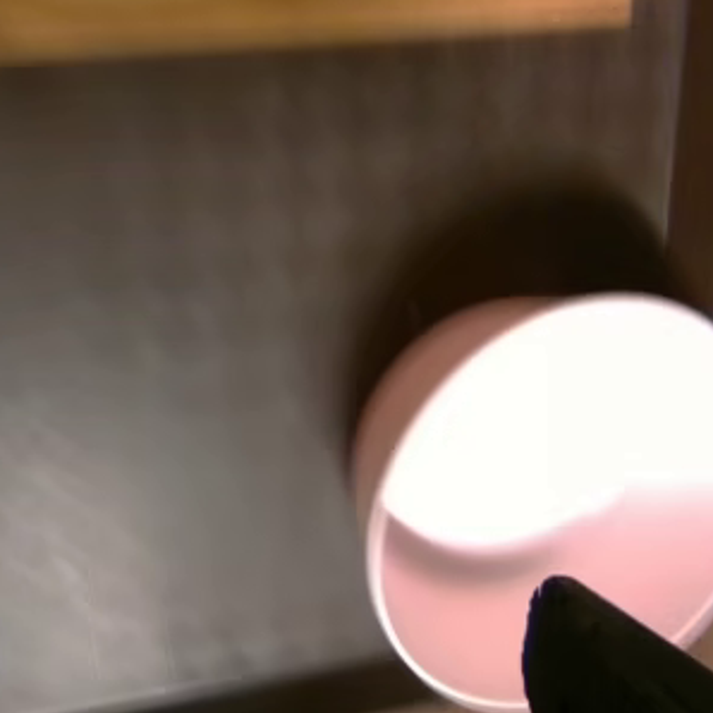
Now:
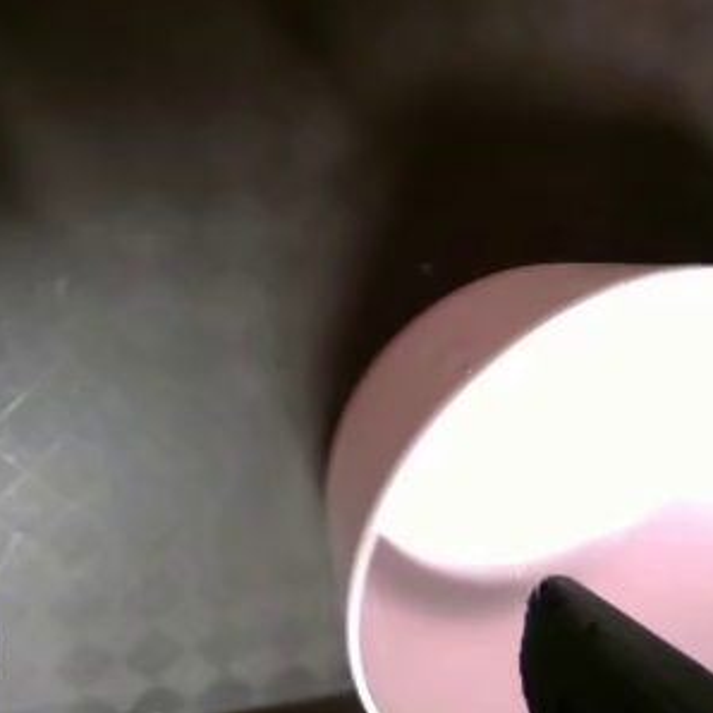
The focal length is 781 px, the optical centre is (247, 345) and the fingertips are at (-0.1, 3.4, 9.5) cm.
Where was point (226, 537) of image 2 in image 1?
[277, 531]
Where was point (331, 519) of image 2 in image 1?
[357, 512]
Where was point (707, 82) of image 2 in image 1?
[619, 164]
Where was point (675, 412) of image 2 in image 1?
[617, 412]
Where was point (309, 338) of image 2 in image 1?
[331, 372]
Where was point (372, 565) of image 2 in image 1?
[387, 542]
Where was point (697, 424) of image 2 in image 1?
[634, 421]
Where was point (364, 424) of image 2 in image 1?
[373, 434]
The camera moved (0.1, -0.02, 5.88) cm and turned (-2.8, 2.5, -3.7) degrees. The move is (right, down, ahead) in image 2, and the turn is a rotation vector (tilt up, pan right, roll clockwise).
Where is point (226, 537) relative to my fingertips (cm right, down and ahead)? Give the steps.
Match in image 1: (277, 531)
Lens distortion: small
Corrected for the turn = (277, 531) rotated by (2.8, -2.5, 3.7) degrees = (232, 491)
Disparity in y = 491 - 537 = -46 px
Pixels from centre = 491 - 345 = 146 px
Depth = (focal length · move down - pixels from centre · move ahead) / disparity = (781 · (-0.02) - 146 · 5.88) / (-46) = (-15.62 - 858.48) / (-46) = -874.1 / (-46) = 19.0 cm
Right of the camera = (x - centre x) · depth / focal length = (226 - 247) · 19.0 / 781 = -0.5 cm
Down from the camera = (y - centre y) · depth / focal length = (537 - 345) · 19.0 / 781 = 4.7 cm
Offset = (right, down, depth) - fingertips = (-0.5, 4.7, 19.0) - (-0.1, 3.4, 9.5) = (-0.4, 1.3, 9.5) cm
Between the fingers? no
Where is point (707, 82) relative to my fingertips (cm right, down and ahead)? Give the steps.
Match in image 1: (619, 164)
Lens distortion: small
Corrected for the turn = (619, 164) rotated by (2.8, -2.5, 3.7) degrees = (594, 151)
Disparity in x = 594 - 707 = -113 px
Pixels from centre = 594 - 247 = 347 px
Depth = (focal length · move right - pixels from centre · move ahead) / disparity = (781 · 0.1 - 347 · 5.88) / (-113) = (78.1 - 2040.36) / (-113) = -1962.26 / (-113) = 17.4 cm
Right of the camera = (x - centre x) · depth / focal length = (707 - 247) · 17.4 / 781 = 10.2 cm
Down from the camera = (y - centre y) · depth / focal length = (82 - 345) · 17.4 / 781 = -5.9 cm
Offset = (right, down, depth) - fingertips = (10.2, -5.9, 17.4) - (-0.1, 3.4, 9.5) = (10.3, -9.3, 7.9) cm
Between the fingers? no
